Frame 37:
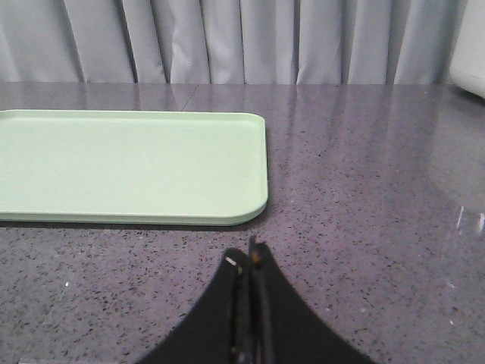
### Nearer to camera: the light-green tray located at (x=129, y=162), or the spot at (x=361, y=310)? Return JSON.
{"estimate": "spot at (x=361, y=310)"}

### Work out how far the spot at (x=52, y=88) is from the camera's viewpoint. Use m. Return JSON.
{"estimate_m": 0.696}

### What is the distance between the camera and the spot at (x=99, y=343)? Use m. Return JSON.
{"estimate_m": 0.193}

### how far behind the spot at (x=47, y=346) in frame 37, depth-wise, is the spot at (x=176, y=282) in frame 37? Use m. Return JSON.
{"estimate_m": 0.041}

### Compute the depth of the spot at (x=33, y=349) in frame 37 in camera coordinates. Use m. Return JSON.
{"estimate_m": 0.190}

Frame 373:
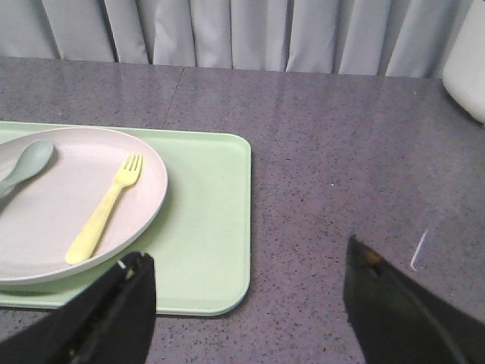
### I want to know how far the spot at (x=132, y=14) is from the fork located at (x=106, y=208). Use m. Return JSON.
{"estimate_m": 0.414}

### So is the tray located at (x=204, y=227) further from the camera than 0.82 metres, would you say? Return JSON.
{"estimate": false}

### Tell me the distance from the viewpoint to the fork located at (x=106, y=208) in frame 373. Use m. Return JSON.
{"estimate_m": 0.392}

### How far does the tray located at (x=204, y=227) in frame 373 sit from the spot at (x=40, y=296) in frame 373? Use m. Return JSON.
{"estimate_m": 0.155}

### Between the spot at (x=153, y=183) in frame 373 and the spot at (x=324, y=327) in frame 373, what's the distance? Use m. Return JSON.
{"estimate_m": 0.234}

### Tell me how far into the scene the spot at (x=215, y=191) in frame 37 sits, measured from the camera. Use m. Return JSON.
{"estimate_m": 0.333}

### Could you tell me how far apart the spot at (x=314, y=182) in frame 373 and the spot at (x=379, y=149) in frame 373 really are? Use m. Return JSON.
{"estimate_m": 0.124}

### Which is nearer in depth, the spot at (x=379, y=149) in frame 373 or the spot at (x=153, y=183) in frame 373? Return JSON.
{"estimate": "spot at (x=153, y=183) in frame 373"}

